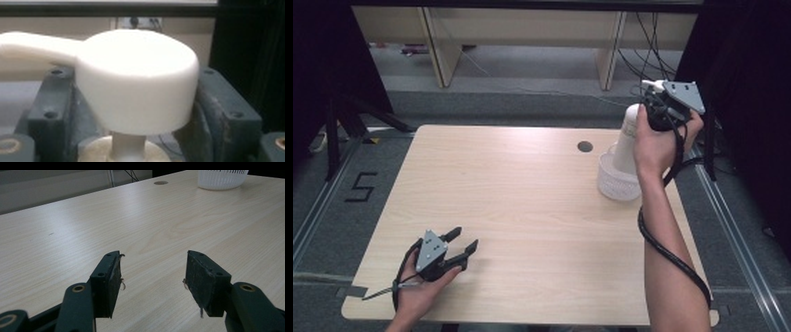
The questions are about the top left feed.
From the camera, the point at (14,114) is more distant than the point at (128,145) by 172.6 centimeters.
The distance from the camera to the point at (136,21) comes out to 146.1 centimeters.
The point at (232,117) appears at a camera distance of 7.9 centimeters.
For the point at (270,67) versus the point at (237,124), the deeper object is the point at (270,67).
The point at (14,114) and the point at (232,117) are 189.2 centimeters apart.
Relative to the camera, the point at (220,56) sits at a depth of 121.7 centimeters.
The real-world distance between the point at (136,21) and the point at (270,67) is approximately 57.6 centimeters.
